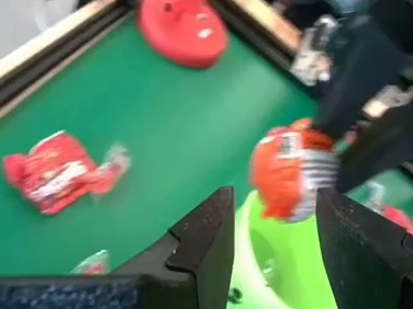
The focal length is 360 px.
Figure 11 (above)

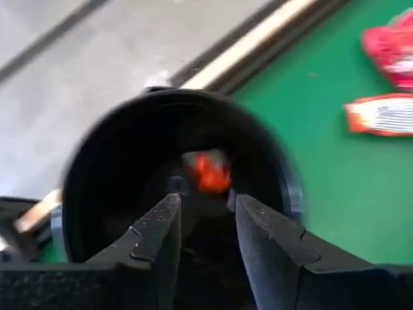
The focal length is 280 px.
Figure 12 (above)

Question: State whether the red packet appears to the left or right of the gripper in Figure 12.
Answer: Right.

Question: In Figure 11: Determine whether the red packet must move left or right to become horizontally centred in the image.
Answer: Right.

